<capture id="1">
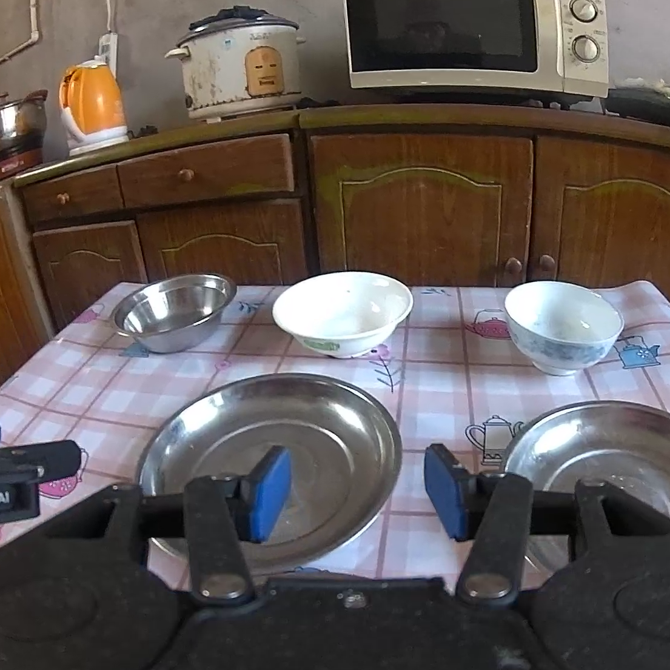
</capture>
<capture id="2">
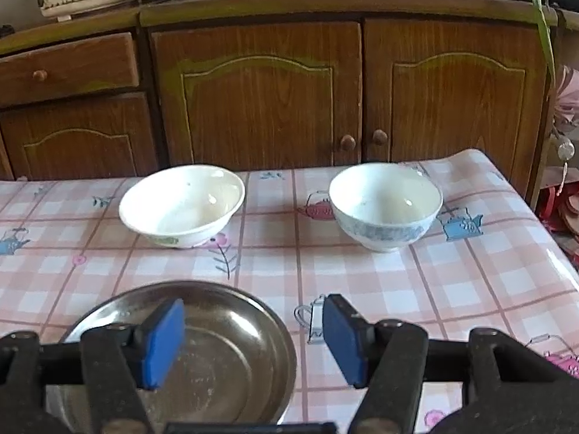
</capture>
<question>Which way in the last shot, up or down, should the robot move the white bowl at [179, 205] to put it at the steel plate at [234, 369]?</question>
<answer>down</answer>
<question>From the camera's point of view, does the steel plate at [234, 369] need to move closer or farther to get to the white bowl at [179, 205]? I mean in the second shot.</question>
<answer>farther</answer>
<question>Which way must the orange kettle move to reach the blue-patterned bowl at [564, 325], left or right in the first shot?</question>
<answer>right</answer>
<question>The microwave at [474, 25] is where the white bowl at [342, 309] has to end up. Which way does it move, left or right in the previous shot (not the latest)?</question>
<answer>right</answer>
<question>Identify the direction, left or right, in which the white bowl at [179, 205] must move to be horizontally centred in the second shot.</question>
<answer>right</answer>
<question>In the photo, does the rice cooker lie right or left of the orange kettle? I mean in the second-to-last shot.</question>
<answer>right</answer>
